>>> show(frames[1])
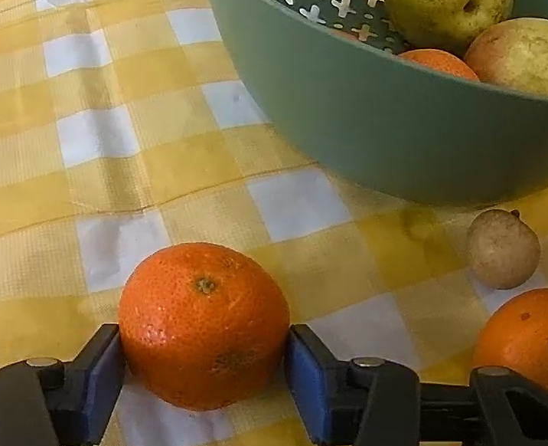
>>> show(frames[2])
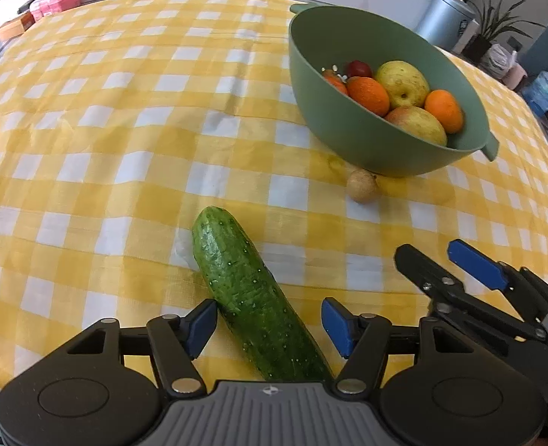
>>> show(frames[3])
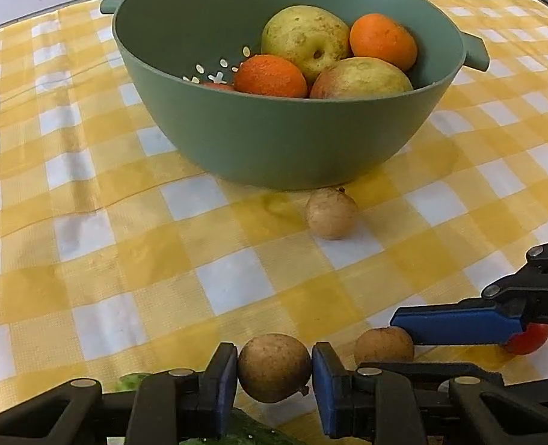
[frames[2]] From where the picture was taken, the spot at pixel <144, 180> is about 18.9 centimetres away.
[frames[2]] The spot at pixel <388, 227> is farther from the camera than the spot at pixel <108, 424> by 17.3 centimetres.
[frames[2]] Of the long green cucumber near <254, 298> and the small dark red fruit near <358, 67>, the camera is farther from the small dark red fruit.
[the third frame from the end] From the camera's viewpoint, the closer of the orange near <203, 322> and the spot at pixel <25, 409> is the spot at pixel <25, 409>.
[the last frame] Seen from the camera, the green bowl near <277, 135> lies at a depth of 18.1 centimetres.
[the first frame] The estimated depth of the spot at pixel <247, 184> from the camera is 20.0 centimetres.
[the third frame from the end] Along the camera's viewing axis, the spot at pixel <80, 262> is 17.5 centimetres out.
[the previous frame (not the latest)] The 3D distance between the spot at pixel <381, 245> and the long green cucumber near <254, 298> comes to 11.9 centimetres.
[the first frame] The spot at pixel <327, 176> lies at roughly 20.5 centimetres from the camera.
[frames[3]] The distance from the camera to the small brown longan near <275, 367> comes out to 13.5 centimetres.
